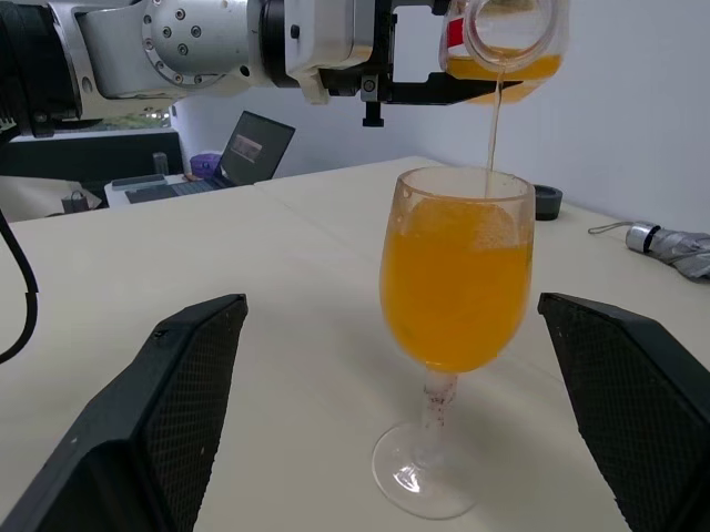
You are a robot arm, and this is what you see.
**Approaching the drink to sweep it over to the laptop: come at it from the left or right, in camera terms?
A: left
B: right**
B

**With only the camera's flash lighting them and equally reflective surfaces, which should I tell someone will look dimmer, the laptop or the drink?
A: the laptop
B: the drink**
A

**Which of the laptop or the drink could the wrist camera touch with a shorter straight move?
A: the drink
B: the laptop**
A

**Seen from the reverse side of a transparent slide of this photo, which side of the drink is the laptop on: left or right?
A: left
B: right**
B

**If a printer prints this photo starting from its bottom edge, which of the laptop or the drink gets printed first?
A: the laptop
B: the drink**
B

